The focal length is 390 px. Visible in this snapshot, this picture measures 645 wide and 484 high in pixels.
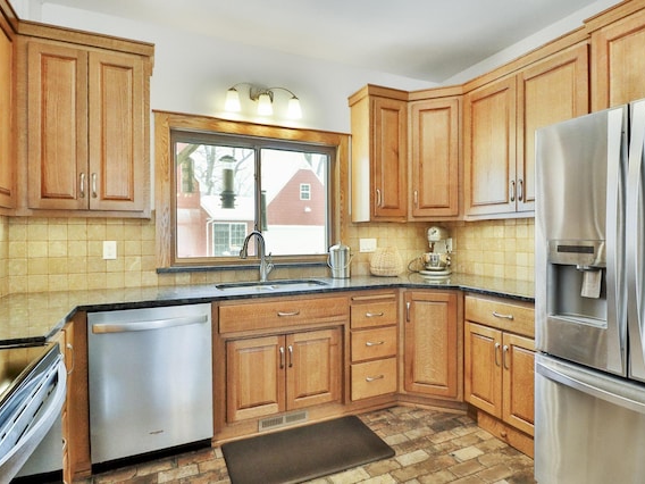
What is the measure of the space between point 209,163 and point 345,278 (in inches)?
52.9

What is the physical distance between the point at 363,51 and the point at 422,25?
0.52m

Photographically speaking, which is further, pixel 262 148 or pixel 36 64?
pixel 262 148

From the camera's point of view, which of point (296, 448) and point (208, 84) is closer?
point (296, 448)

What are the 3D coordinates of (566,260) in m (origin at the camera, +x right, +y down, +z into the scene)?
(1.05, 0.08, 1.64)

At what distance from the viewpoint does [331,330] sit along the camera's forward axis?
100 inches

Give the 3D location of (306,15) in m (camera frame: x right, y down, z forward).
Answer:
(-0.11, -1.48, 2.52)

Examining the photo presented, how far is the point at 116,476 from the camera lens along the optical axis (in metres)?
2.01

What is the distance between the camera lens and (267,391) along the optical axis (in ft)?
7.75

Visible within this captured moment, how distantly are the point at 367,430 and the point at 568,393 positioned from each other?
1.22 meters

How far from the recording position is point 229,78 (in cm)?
284

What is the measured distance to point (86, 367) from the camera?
1964 mm

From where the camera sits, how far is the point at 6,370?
1.03 m

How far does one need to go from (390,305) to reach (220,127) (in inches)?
68.8

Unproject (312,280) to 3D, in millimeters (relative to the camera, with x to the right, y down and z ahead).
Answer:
(-73, 295, 2996)

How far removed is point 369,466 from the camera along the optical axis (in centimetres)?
205

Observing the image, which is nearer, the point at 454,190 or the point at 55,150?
the point at 55,150

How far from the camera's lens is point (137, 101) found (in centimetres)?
230

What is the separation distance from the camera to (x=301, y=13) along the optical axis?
8.20 ft

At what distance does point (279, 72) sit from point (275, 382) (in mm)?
2265

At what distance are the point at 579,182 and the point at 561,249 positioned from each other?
0.96 feet
